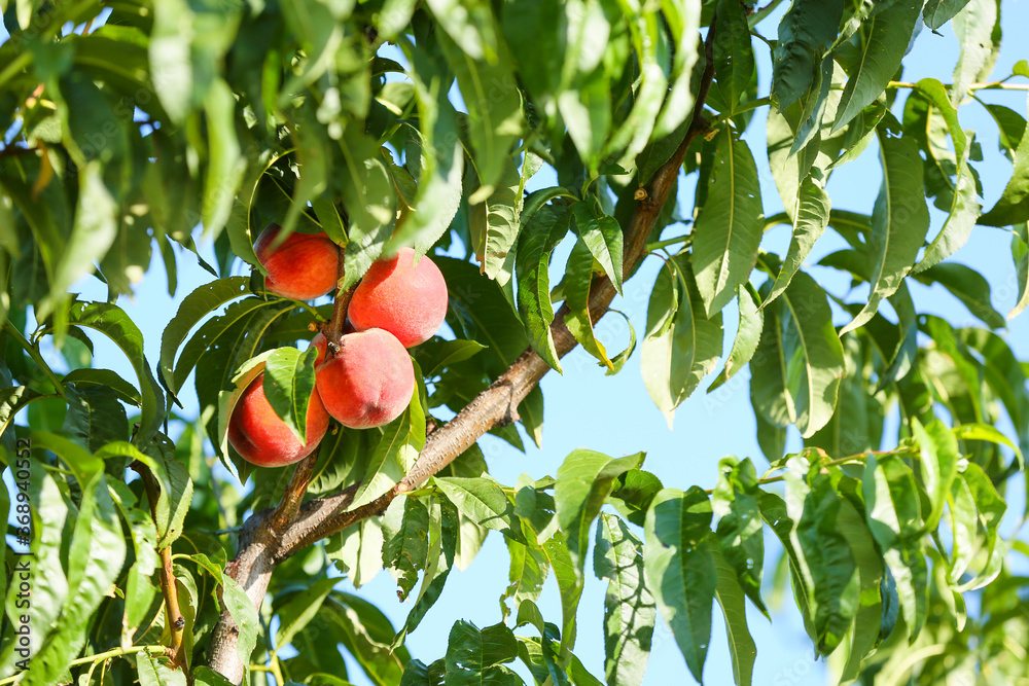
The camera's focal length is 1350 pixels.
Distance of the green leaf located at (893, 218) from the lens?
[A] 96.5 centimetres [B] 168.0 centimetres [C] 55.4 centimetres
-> A
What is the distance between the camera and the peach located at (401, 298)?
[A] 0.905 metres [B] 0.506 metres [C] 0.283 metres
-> A
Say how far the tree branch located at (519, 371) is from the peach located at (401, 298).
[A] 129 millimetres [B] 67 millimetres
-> A
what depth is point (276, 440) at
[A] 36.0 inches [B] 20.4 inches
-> A
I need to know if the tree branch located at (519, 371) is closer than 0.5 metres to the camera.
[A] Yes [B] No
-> B
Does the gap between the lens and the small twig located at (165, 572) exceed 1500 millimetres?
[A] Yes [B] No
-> B
